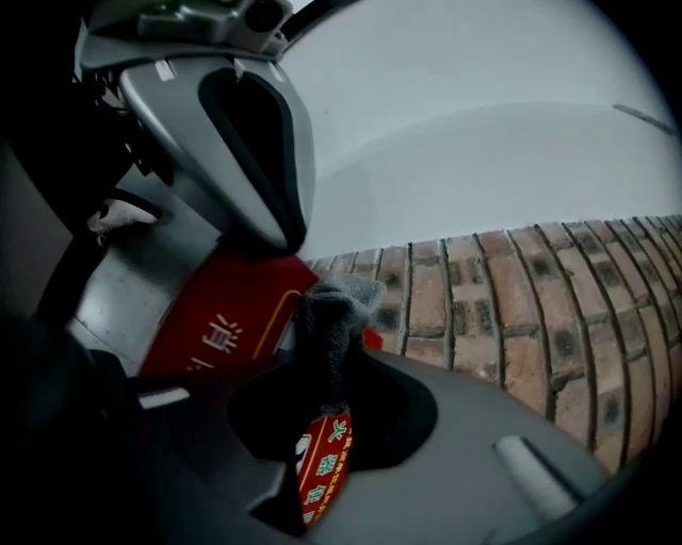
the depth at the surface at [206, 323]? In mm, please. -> Roughly 57 mm.
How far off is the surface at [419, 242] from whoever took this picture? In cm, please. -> Roughly 29.3 cm.
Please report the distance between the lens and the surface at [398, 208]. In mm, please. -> Roughly 260 mm.
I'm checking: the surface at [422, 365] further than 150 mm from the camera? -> No.
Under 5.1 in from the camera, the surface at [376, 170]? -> No.
